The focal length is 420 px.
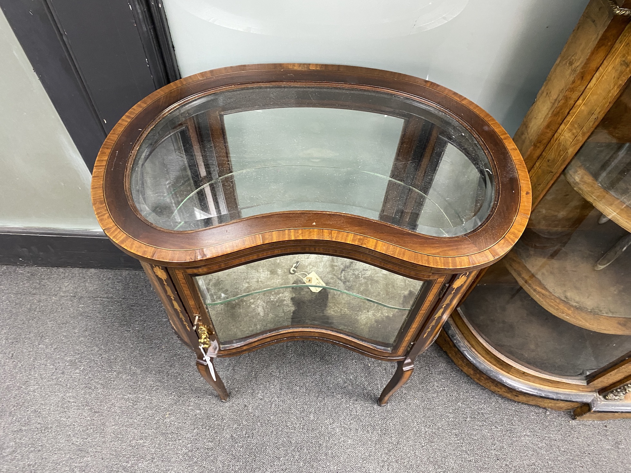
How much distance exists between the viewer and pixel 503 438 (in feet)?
3.06

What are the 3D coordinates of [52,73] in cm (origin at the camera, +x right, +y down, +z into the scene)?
(-47, -29, 76)

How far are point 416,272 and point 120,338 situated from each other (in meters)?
0.80

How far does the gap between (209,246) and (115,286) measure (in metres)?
0.74

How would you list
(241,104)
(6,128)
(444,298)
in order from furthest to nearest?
1. (6,128)
2. (241,104)
3. (444,298)

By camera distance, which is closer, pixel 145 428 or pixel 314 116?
pixel 314 116

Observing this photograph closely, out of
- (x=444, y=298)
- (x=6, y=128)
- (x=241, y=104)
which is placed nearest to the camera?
(x=444, y=298)

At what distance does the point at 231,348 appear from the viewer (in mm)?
751

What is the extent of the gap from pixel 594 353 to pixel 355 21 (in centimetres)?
80

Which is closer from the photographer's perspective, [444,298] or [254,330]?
[444,298]

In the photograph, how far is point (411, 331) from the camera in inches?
27.0

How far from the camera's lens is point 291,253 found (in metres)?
0.57

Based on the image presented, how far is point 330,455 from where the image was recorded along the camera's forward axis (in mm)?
891

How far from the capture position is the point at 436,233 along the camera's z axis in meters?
0.57

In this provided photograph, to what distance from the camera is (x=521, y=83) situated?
31.0 inches

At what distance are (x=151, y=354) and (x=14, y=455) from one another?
0.31 metres

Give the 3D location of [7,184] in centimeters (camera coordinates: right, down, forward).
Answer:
(-72, -12, 100)

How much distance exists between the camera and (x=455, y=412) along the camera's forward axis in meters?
0.96

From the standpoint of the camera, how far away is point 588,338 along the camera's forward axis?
2.78ft

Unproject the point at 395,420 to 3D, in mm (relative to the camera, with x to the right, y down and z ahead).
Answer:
(177, 408, 944)

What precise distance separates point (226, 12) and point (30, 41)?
0.33 metres

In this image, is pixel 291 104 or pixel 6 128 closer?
pixel 291 104

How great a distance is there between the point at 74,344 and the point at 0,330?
189 mm
